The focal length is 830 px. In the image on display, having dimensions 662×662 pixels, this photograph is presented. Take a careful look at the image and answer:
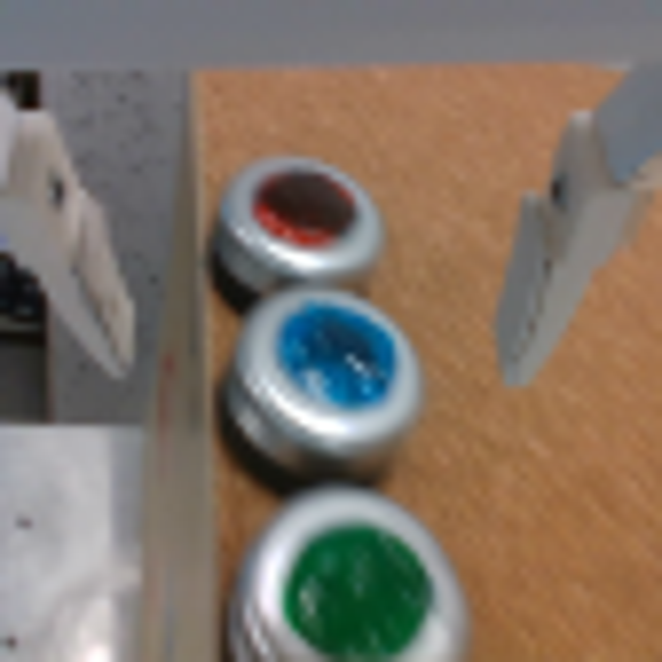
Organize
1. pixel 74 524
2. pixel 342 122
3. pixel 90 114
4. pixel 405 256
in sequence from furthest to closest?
pixel 90 114 > pixel 74 524 > pixel 342 122 > pixel 405 256

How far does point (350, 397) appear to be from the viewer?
27.3 centimetres

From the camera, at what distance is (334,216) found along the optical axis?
13.02 inches

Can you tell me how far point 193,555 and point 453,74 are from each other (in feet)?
1.070

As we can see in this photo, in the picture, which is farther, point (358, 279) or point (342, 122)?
point (342, 122)

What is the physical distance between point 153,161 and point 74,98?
153 mm

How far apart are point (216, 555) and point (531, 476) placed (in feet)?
0.413

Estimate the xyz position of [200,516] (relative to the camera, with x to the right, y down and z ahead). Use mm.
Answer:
(-50, 67, 301)

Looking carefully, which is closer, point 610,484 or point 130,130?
point 610,484

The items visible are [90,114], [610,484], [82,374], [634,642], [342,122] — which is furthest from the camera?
[82,374]

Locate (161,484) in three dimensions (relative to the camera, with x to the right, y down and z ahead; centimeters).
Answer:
(-11.0, 9.5, 51.8)

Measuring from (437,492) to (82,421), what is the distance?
1.504 m

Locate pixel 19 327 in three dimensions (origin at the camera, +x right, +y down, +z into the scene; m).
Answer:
(-0.715, -0.012, 1.870)

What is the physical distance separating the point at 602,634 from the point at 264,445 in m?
0.133

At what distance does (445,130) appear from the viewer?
1.517ft

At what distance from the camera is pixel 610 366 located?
1.215 ft

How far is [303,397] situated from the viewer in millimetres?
267

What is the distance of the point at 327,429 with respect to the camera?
26.5 centimetres

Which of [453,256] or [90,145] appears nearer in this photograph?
[453,256]

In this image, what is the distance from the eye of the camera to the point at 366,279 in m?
0.337

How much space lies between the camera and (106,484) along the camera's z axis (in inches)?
29.67

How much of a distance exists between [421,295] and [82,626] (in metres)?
0.461

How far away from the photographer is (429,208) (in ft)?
1.360
